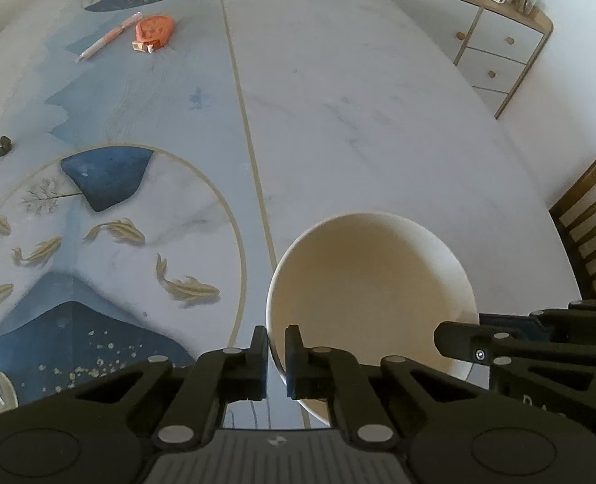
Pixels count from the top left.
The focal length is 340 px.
**what's the real distance the surface at (x=352, y=119) to the cream bowl at pixel (x=370, y=295)
In millimetres, please.**
197 mm

**Judge whether the surface at (x=203, y=271) lies more than 170 mm away from the camera.**
yes

**The cream bowl at pixel (x=370, y=295) — depth? In millimetres, please.**
186 mm

**Hey, which is nearer the camera, the cabinet at pixel (x=493, y=41) or the oval table at pixel (x=348, y=100)?**
the oval table

**How far back from the lens is the orange tape dispenser at pixel (x=153, y=32)? In millimetres, please.**
341 mm

**Distance from camera: which is greater, the pink pen at pixel (x=110, y=36) or the surface at (x=151, y=209)?**
the pink pen at pixel (x=110, y=36)

